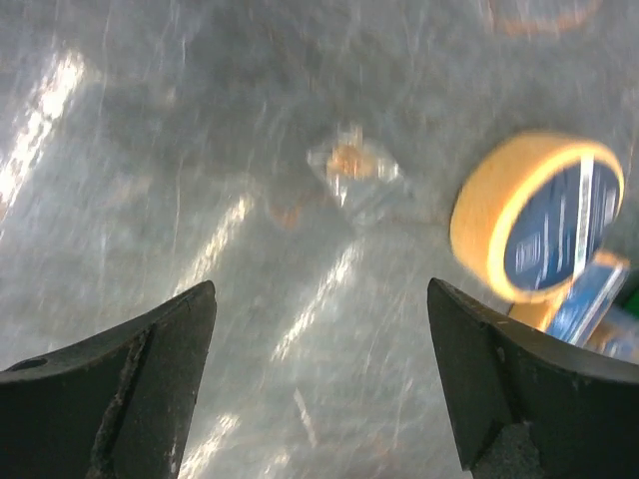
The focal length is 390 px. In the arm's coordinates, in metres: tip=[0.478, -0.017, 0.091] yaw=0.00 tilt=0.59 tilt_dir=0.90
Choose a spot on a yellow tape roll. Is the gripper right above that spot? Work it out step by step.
Yellow tape roll: at (535, 172)
Where the gripper would land: (268, 226)
Error right in the picture: about 0.143 m
Error up in the picture: about 0.024 m
Picture right, in the arm's axes = (cos(yaw), sin(yaw)) = (cos(0.00), sin(0.00)) = (1.000, 0.000)
Picture up, in the arm's axes = (-sin(yaw), cos(yaw)) = (0.000, 1.000)
Move = error right * picture right + error up * picture up = 0.143 * (1.000, 0.000) + 0.024 * (0.000, 1.000) = (0.143, 0.024) m
New position = tip + move = (0.478, -0.017) + (0.143, 0.024) = (0.621, 0.007) m
Distance to move = sqrt(0.143^2 + 0.024^2) = 0.145 m
Lined up (within 0.02 m)? 0.145 >= 0.02, so no
